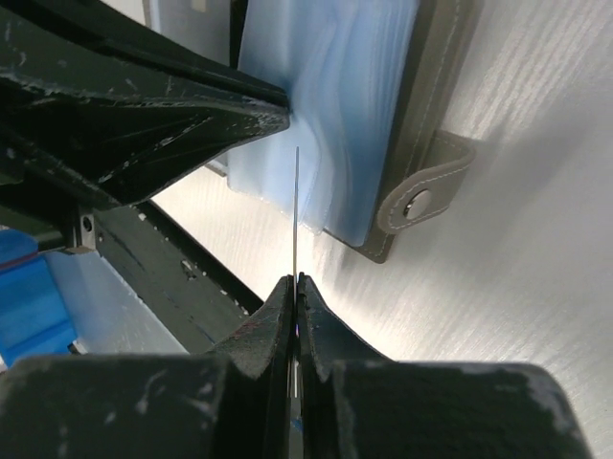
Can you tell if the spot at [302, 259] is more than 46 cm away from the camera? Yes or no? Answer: No.
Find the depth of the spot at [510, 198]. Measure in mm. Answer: 121
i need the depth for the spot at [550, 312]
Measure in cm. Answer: 12.7
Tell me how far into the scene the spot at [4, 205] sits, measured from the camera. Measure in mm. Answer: 122
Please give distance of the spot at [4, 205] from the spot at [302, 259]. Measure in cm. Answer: 12.9
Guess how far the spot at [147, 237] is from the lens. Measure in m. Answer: 0.325
